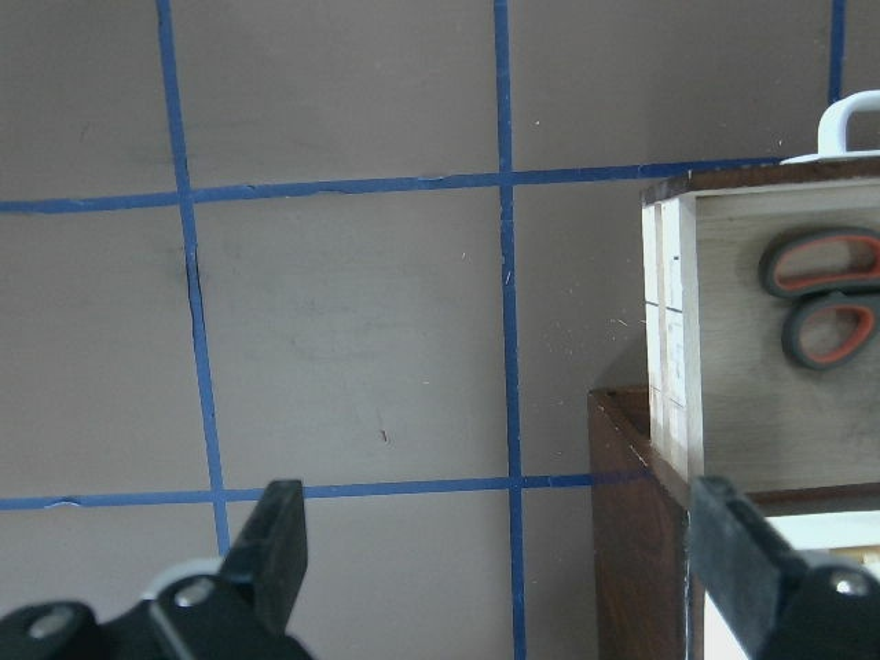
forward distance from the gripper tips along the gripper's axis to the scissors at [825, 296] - 21 cm
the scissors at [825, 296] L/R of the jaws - right
